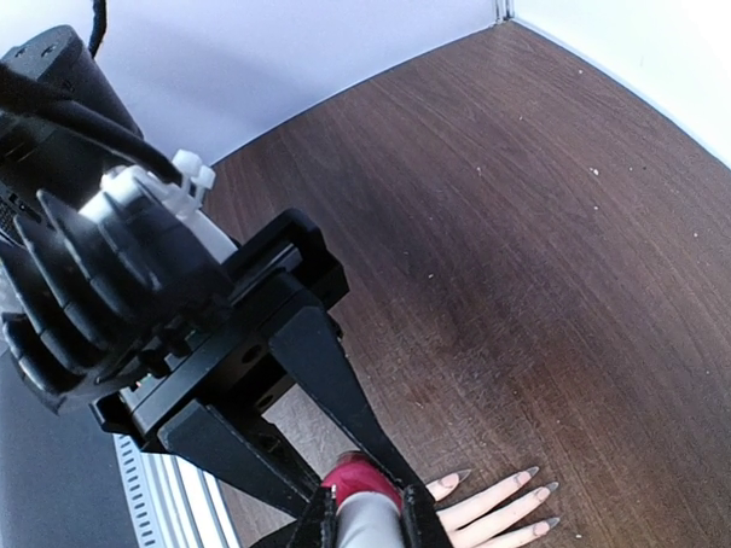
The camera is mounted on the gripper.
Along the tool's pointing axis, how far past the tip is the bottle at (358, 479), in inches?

0.4 inches

